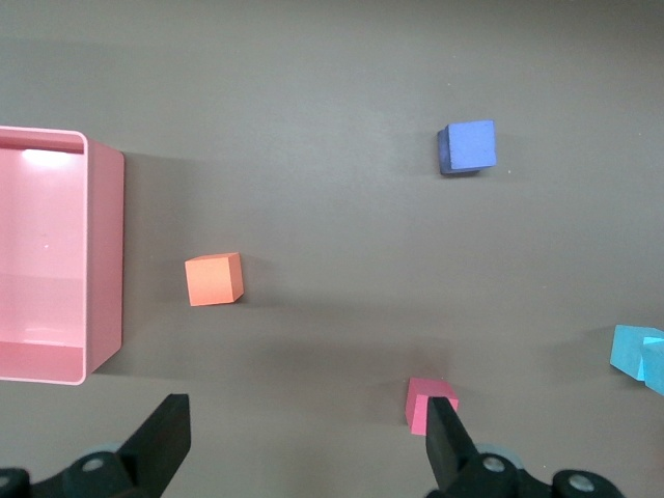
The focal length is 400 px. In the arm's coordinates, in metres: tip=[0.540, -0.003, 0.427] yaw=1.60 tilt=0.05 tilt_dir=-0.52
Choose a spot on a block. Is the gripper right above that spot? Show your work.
Block: at (213, 275)
Spot straight below the gripper: (336, 256)
Gap right in the picture ≈ -0.164 m
Gap up in the picture ≈ -0.012 m
Picture right, in the arm's axes = (cos(yaw), sin(yaw)) = (cos(1.60), sin(1.60)) = (-0.029, 1.000)
Picture up, in the arm's axes = (-sin(yaw), cos(yaw)) = (-1.000, -0.029)
Move = gap right × picture right + gap up × picture up = -0.164 × (-0.029, 1.000) + (-0.012) × (-1.000, -0.029) = (0.017, -0.164) m
Goal = tip + move = (0.540, -0.003) + (0.017, -0.164) = (0.557, -0.167) m
Length of the move = √(0.017² + (-0.164)²) = 0.165 m
Lined up (within 0.02 m)? 0.165 ≥ 0.02, so no
